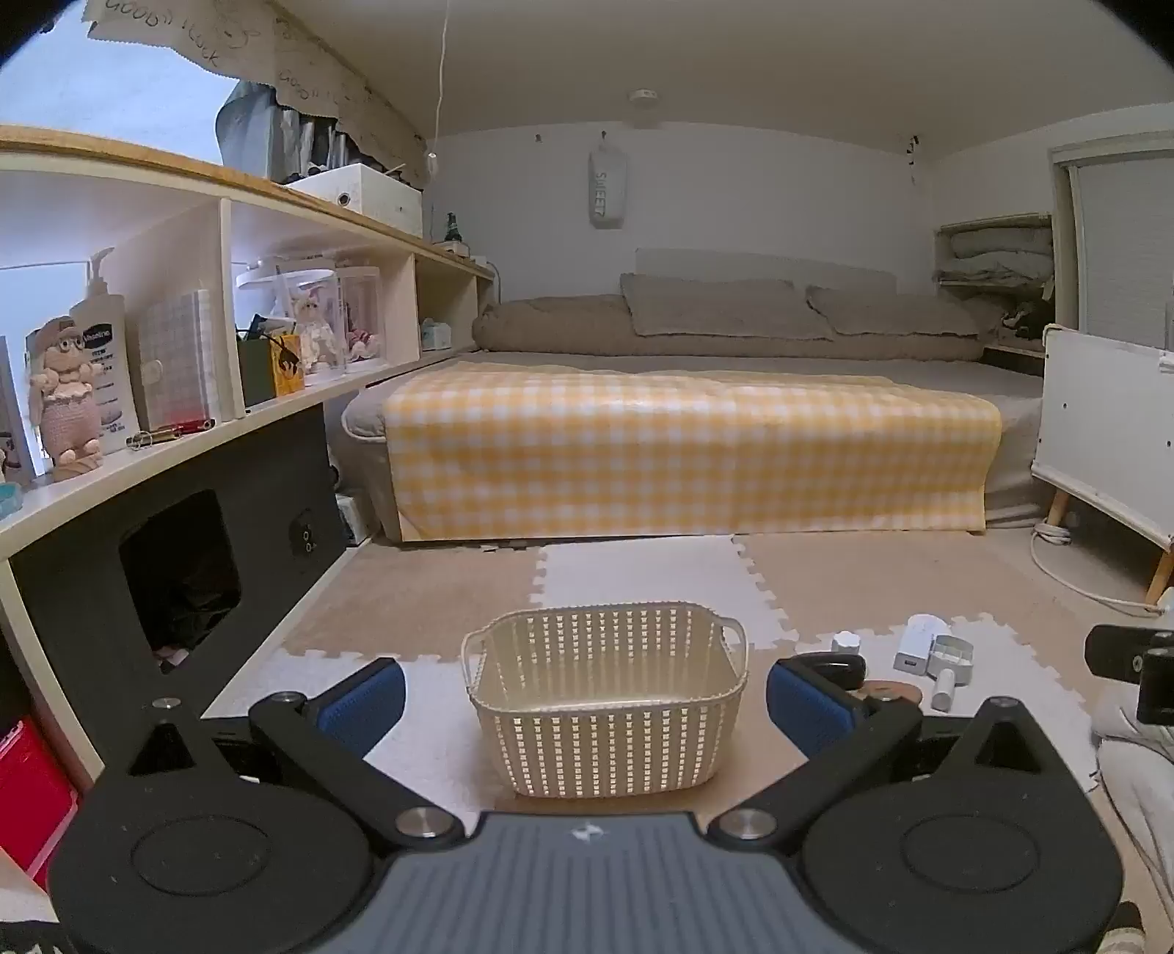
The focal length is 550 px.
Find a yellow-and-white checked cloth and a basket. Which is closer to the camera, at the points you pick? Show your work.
Yellow-and-white checked cloth: pixel (495, 452), depth ≈ 75.5 cm
Basket: pixel (593, 726), depth ≈ 33.2 cm
Comparison: 33.2 < 75.5
Answer: basket
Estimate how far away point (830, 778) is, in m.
0.068
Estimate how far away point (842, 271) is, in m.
1.955
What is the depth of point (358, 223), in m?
0.751
